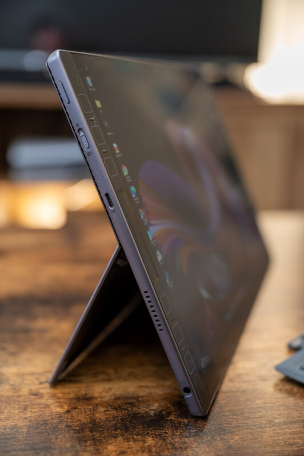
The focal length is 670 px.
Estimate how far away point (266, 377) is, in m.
0.382
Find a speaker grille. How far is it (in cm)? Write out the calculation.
Position in the image: (153, 311)
Opposite edges: (144, 291), (160, 330)
Span in pixels = √((160 - 144)² + (330 - 291)²) = 42 px
Real span ≈ 2.2 cm
Depth = focal length · real span / span in pixels = 670 · 2.2 / 42 = 35.1 cm
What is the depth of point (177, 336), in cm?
34.2
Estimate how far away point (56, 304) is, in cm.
48.4
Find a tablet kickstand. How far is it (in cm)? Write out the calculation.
Position in the image: (102, 312)
Opposite edges: (52, 385), (129, 265)
Span in pixels = √((129 - 52)² + (385 - 265)²) = 143 px
Real span ≈ 8.1 cm
Depth = focal length · real span / span in pixels = 670 · 8.1 / 143 = 38.0 cm
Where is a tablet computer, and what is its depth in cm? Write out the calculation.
Position in the image: (170, 204)
Opposite edges: (118, 58), (210, 406)
Span in pixels = √((210 - 118)² + (406 - 58)²) = 360 px
Real span ≈ 20.9 cm
Depth = focal length · real span / span in pixels = 670 · 20.9 / 360 = 38.9 cm
